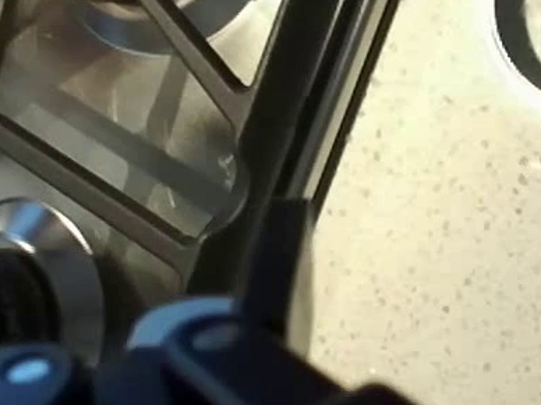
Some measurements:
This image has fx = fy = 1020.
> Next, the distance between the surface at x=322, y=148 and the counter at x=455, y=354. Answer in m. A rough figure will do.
0.09 m.
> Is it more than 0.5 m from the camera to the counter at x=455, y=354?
No.
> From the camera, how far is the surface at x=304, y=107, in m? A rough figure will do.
0.39 m.
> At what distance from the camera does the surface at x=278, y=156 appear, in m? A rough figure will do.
0.39 m.
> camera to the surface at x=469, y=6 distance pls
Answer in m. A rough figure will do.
0.36 m.
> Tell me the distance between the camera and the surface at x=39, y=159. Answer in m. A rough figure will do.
0.44 m.
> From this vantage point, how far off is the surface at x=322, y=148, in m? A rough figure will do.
0.39 m.
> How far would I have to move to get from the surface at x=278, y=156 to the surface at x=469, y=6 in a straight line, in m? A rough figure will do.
0.09 m.
